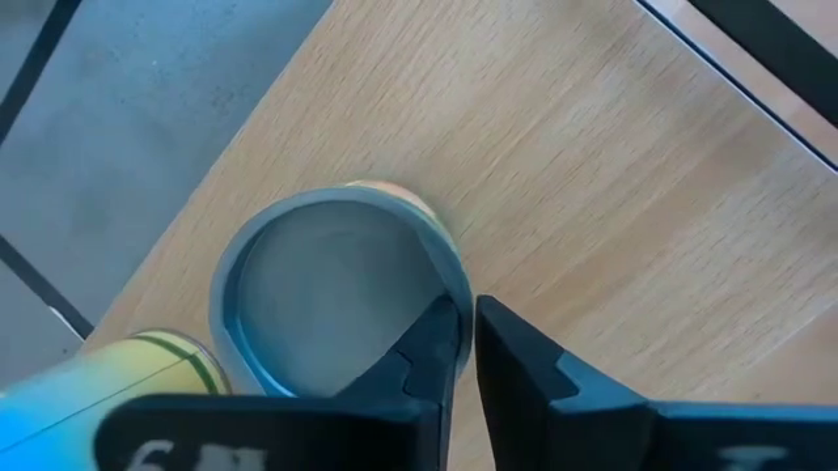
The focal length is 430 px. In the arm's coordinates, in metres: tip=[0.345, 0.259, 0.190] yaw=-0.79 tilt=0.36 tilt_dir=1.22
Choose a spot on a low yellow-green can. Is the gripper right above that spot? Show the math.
Low yellow-green can: pixel (56, 406)
Spot straight below the gripper: (471, 287)
Offset right in the picture: about -0.120 m
Offset up in the picture: about -0.030 m
Picture right, in the arm's axes = (cos(yaw), sin(yaw)) = (cos(-0.79), sin(-0.79)) = (0.704, -0.710)
Picture up, in the arm's axes = (-sin(yaw), cos(yaw)) = (0.710, 0.704)
Move = offset right * picture right + offset up * picture up = -0.120 * (0.704, -0.710) + (-0.030) * (0.710, 0.704) = (-0.106, 0.064) m
Target = tip + move = (0.345, 0.259) + (-0.106, 0.064) = (0.239, 0.323) m
Length of the move = sqrt((-0.106)^2 + 0.064^2) = 0.124 m
Lined up (within 0.02 m)? 0.124 >= 0.02, so no
